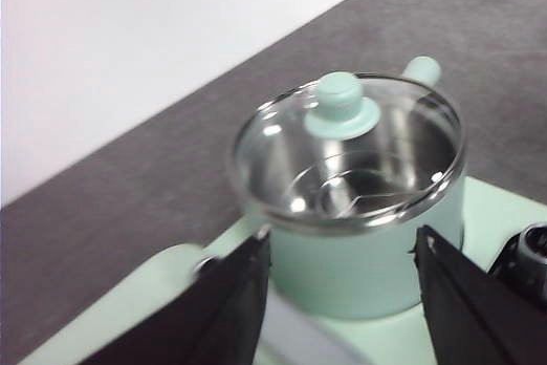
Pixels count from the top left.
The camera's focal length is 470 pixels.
Q: Actual length of the lid @ (320, 141), please. (Unit: inches)
A: 6.0 inches
